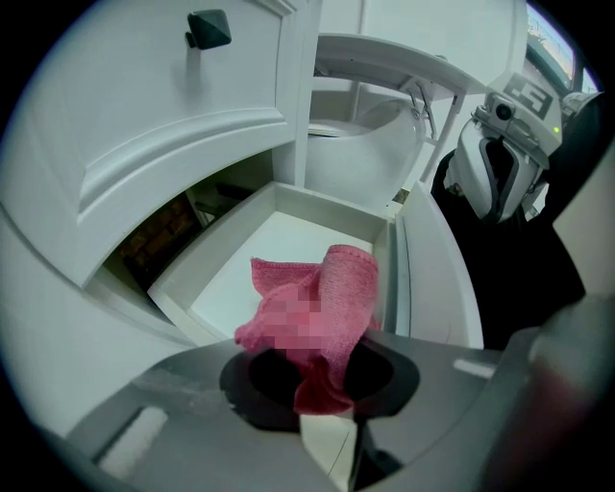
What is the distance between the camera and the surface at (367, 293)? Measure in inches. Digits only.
2.9
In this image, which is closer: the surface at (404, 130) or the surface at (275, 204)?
surface at (275, 204)
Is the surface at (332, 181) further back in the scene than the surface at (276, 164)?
yes
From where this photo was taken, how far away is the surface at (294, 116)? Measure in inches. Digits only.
6.7
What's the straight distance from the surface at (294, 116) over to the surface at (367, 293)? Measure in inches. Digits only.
9.7
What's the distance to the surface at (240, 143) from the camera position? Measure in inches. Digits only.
4.6
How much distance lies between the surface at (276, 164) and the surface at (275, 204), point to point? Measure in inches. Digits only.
3.0
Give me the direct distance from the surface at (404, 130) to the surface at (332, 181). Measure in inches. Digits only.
13.3
